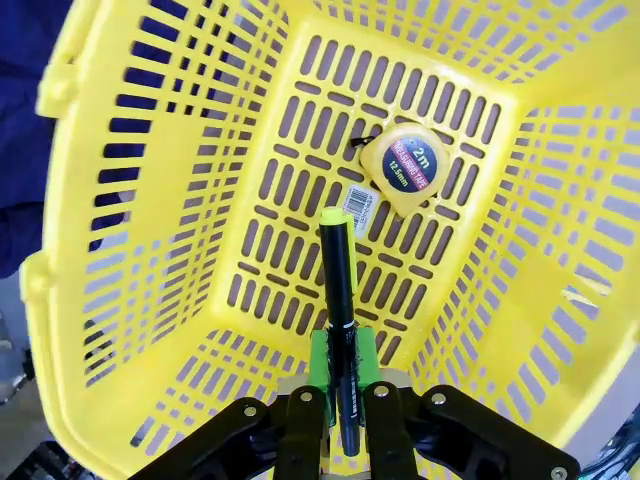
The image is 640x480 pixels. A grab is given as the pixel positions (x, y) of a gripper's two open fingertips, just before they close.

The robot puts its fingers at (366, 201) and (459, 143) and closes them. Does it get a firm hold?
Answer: Yes

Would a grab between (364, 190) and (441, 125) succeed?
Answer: Yes

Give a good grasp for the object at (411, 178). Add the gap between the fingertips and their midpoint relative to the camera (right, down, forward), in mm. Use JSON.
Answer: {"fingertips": [[364, 192], [450, 137]], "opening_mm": 80, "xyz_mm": [68, -60, 267]}

